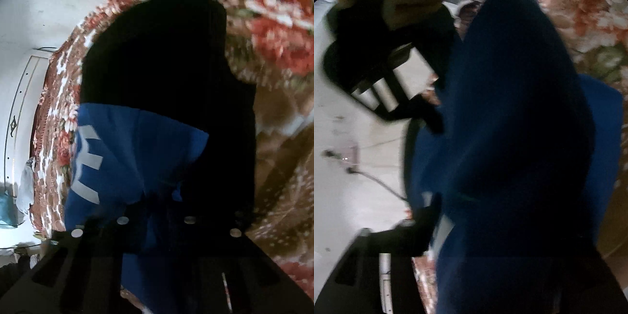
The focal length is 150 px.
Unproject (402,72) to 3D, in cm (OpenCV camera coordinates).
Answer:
(-36.8, -45.7, 64.3)

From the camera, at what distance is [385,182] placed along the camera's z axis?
2.371 feet

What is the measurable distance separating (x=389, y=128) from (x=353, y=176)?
1.174 ft

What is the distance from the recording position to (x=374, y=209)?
714 mm

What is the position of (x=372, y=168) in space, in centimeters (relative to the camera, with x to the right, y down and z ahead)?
(-53.7, 6.1, 68.1)

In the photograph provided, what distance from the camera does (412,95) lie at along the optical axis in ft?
2.277

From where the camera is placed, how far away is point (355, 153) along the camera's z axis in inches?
24.04

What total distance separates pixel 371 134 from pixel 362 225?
58.7 cm

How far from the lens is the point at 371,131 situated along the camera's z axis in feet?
2.122

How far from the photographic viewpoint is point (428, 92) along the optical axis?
2.186 ft

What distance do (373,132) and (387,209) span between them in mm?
454

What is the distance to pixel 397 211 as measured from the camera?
77.3cm

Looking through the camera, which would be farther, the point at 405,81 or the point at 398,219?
the point at 398,219

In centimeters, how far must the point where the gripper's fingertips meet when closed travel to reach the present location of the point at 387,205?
82.6

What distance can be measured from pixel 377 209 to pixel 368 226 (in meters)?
0.161

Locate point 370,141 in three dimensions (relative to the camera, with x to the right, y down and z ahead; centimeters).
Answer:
(-53.6, -8.4, 65.3)

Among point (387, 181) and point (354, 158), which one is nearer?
point (354, 158)

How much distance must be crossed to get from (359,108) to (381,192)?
48.8 cm

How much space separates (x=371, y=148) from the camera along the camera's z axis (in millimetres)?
662

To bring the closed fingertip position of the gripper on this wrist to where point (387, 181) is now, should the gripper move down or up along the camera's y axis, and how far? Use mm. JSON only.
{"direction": "down", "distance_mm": 99}

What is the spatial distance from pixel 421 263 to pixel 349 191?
22.67 inches

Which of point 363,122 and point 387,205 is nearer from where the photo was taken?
point 363,122

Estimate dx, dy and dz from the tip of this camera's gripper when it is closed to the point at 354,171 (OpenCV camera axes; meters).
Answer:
(-0.628, 0.039, 0.479)

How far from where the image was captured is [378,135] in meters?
0.667
